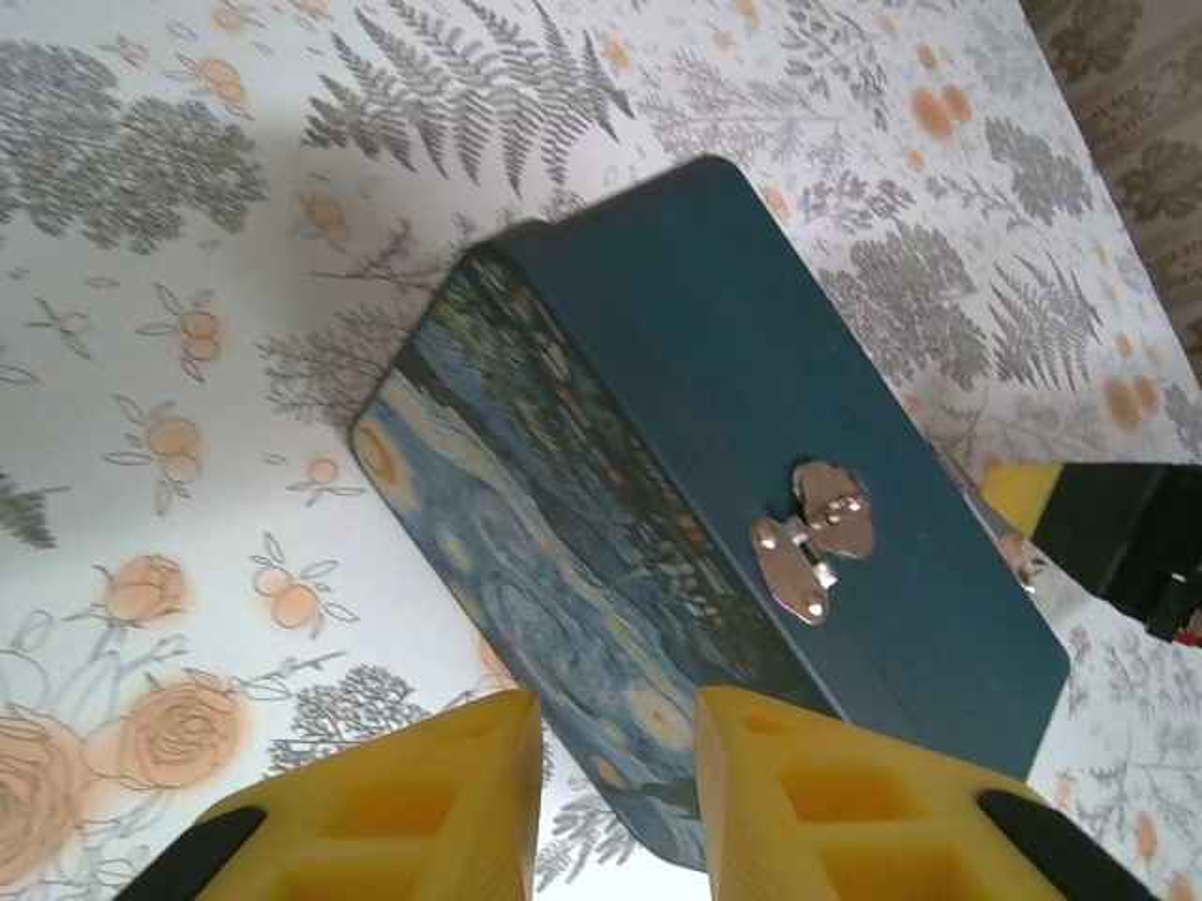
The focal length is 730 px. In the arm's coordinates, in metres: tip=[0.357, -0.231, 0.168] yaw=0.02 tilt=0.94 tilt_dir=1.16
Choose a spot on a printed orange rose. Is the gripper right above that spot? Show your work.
Printed orange rose: at (177, 736)
Going straight down, the gripper lands at: (371, 732)
Error right in the image ≈ -0.051 m
Error up in the image ≈ -0.001 m
Image right, in the arm's axes = (cos(yaw), sin(yaw)) = (cos(0.02), sin(0.02)) = (1.000, 0.020)
Image up, in the arm's axes = (-sin(yaw), cos(yaw)) = (-0.020, 1.000)
Move = error right × image right + error up × image up = -0.051 × (1.000, 0.020) + (-0.001) × (-0.020, 1.000) = (-0.051, -0.002) m
Target = tip + move = (0.357, -0.231) + (-0.051, -0.002) = (0.306, -0.233) m
Length of the move = √((-0.051)² + (-0.002)²) = 0.051 m
Lined up (within 0.02 m)? 0.051 ≥ 0.02, so no
